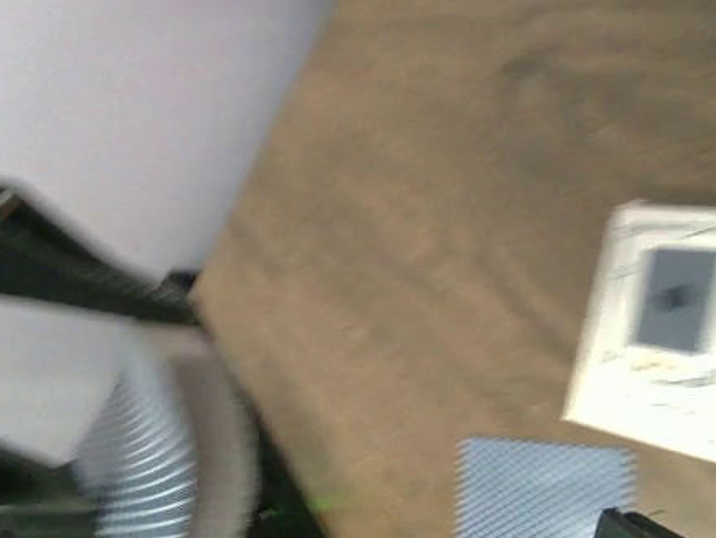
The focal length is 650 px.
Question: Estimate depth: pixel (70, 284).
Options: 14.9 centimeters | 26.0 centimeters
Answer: 14.9 centimeters

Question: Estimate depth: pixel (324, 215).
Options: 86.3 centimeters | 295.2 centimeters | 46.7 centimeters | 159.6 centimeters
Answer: 46.7 centimeters

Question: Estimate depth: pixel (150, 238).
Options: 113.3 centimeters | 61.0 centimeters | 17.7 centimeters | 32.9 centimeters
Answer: 61.0 centimeters

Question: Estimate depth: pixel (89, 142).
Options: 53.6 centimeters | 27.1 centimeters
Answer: 53.6 centimeters

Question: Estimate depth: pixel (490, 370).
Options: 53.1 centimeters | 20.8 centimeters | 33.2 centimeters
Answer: 33.2 centimeters

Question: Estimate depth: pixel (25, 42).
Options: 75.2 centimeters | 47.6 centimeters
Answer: 47.6 centimeters

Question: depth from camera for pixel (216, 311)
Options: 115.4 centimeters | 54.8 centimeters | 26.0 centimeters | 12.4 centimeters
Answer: 54.8 centimeters

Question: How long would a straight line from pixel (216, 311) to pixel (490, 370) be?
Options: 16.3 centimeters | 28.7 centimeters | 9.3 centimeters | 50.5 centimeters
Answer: 28.7 centimeters

